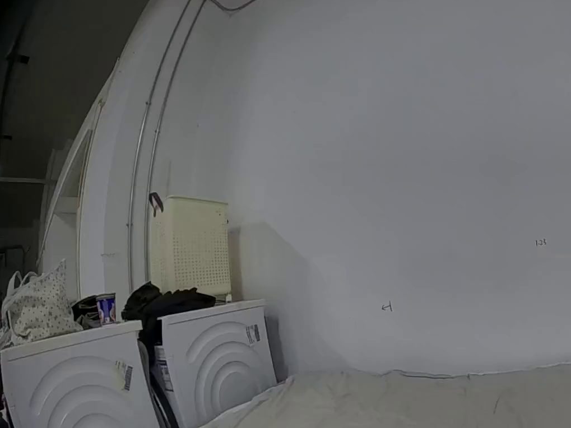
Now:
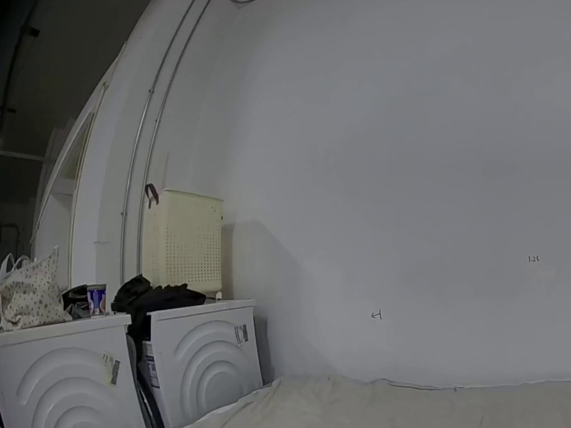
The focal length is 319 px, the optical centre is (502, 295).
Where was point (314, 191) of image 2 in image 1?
[318, 188]
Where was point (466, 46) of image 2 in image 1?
[461, 36]
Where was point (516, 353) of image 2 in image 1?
[528, 338]
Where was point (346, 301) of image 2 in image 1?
[356, 295]
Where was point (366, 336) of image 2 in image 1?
[377, 329]
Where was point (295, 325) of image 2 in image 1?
[305, 322]
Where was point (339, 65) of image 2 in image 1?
[336, 63]
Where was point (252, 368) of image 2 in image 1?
[265, 367]
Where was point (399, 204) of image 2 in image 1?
[404, 196]
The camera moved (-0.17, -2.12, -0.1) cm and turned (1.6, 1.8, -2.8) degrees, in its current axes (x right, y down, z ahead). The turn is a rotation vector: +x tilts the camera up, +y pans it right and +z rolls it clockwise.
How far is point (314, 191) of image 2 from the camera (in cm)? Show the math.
In image 1: (318, 188)
Lens distortion: too large to triangulate
Depth ≈ 122.8 cm
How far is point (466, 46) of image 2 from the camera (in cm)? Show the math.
In image 1: (461, 36)
Lens distortion: too large to triangulate
Depth ≈ 115.6 cm
